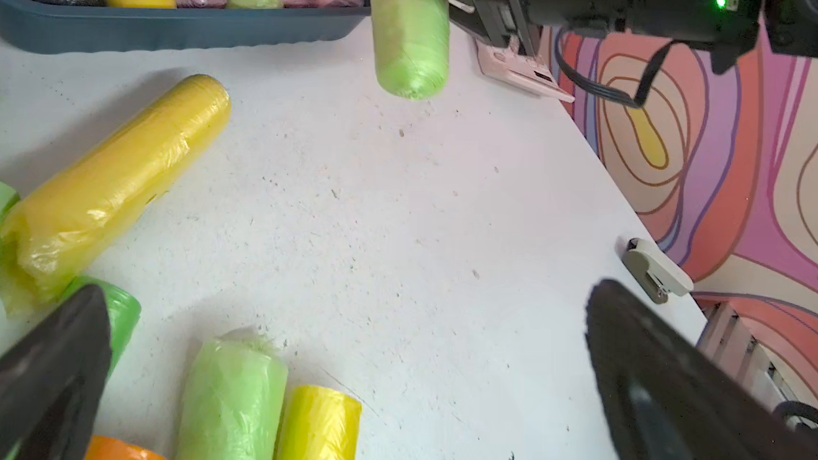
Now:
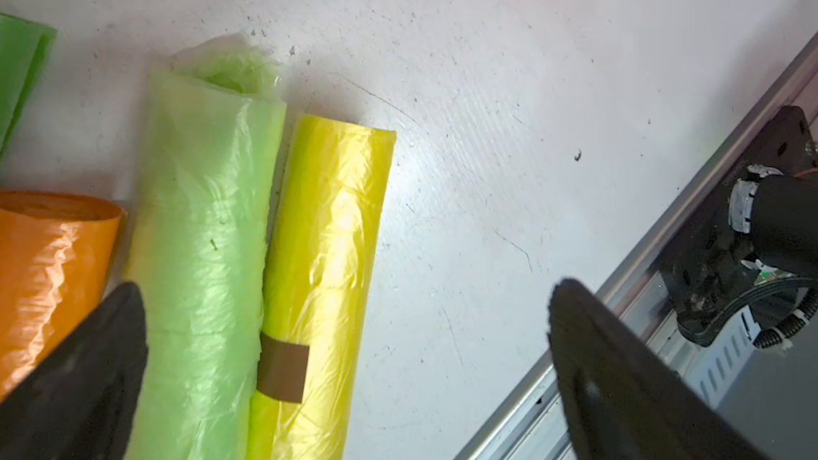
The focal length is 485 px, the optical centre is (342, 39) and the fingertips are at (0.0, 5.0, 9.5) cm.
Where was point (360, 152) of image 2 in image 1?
[337, 413]
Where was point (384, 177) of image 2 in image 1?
[354, 440]
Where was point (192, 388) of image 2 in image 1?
out of view
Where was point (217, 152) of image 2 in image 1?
[249, 394]
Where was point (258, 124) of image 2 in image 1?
[273, 378]
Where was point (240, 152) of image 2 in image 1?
[262, 396]
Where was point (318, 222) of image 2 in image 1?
out of view
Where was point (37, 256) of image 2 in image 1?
out of view
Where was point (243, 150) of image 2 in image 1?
[263, 395]
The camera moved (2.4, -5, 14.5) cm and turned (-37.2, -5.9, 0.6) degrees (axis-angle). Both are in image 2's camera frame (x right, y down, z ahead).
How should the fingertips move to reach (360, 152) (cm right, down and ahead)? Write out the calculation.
In image 1: (337, 413)
Lens distortion: small, but non-square pixels can throw off triangulation
Depth by eye ≈ 19.5 cm
Right of the camera ≈ 0.7 cm
Down from the camera ≈ 4.3 cm
From the fingertips = (right, down, depth) - fingertips = (0.7, 4.3, 19.5) - (0.0, 5.0, 9.5) = (0.7, -0.7, 10.0) cm
Between the fingers? no
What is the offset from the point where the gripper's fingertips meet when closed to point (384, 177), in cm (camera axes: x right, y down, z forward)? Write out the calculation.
In image 1: (354, 440)
Lens distortion: small, but non-square pixels can throw off triangulation
Depth by eye ≈ 20.5 cm
Right of the camera ≈ 1.8 cm
Down from the camera ≈ 5.5 cm
From the fingertips = (right, down, depth) - fingertips = (1.8, 5.5, 20.5) - (0.0, 5.0, 9.5) = (1.8, 0.5, 11.0) cm
Between the fingers? no
